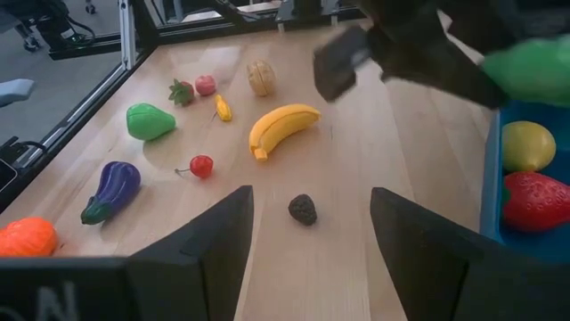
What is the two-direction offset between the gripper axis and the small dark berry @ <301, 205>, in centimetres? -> 0.5 cm to the right, 7.3 cm down
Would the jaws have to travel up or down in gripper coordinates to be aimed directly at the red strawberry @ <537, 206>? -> down
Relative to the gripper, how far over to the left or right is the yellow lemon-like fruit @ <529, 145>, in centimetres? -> 18.9 cm to the right
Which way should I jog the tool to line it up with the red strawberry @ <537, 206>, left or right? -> right
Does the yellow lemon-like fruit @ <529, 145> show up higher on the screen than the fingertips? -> yes
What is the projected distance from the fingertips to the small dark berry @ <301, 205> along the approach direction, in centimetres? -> 13.1 cm
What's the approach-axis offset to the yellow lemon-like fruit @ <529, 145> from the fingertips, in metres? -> 0.127 m
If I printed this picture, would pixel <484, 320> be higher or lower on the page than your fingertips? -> lower
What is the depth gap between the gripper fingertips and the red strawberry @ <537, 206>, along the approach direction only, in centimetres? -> 8.0 cm
